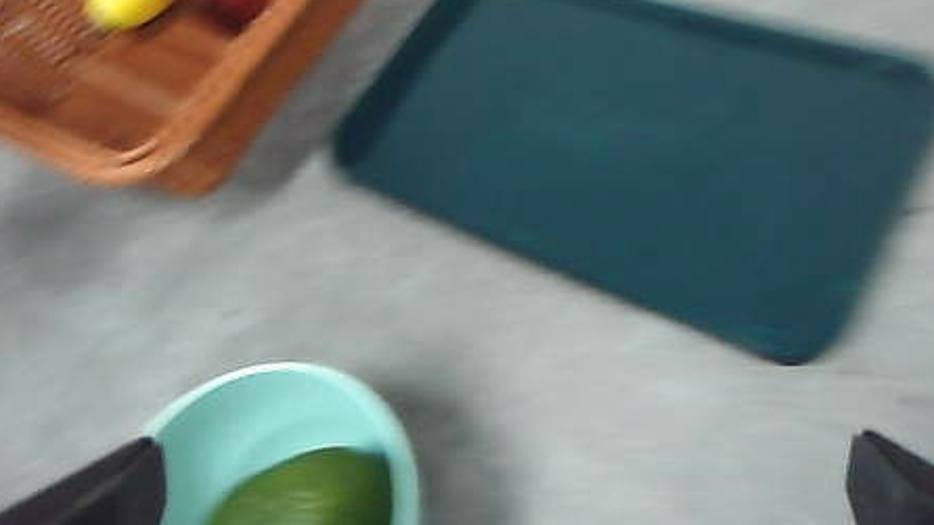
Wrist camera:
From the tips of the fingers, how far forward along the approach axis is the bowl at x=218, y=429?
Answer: 217 millimetres
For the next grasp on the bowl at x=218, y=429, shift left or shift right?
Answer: left
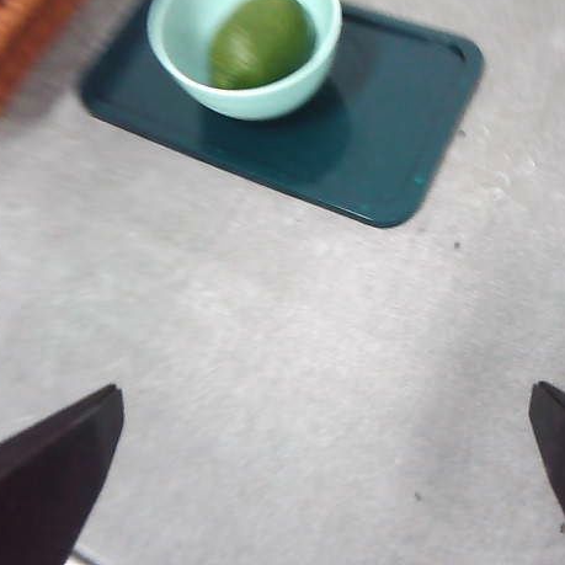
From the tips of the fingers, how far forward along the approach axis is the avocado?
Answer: 276 millimetres
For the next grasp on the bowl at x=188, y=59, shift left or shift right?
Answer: left
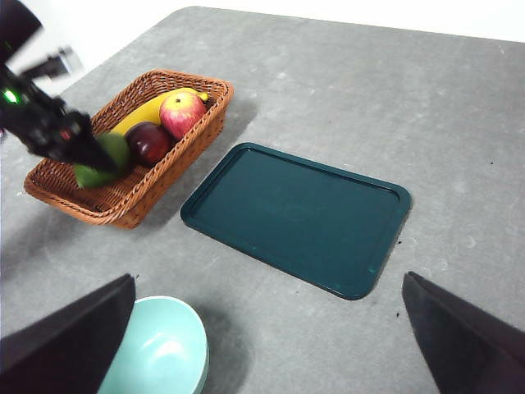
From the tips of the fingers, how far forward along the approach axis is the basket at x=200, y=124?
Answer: 418 millimetres
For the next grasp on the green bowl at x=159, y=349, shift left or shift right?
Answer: left
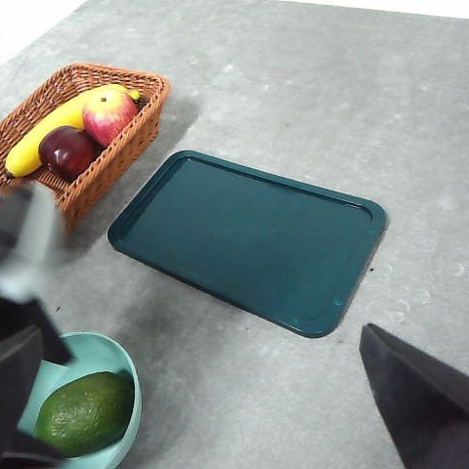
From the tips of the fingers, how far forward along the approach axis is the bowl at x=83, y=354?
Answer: 212 millimetres
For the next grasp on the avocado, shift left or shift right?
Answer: left
